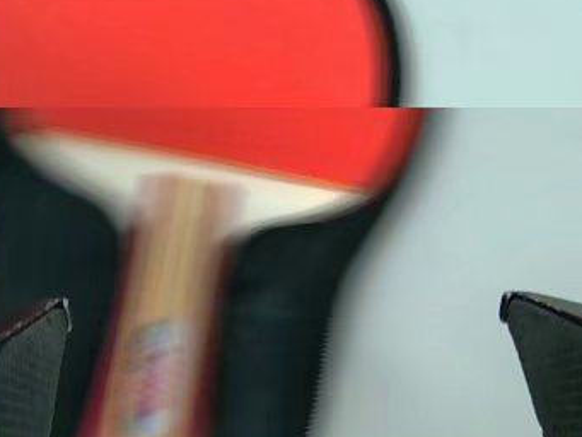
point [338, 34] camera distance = 27.9 cm
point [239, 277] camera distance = 22.0 cm
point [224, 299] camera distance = 21.4 cm
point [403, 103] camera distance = 27.6 cm
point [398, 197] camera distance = 25.2 cm
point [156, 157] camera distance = 23.4 cm
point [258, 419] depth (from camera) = 19.8 cm
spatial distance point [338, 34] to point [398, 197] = 7.4 cm
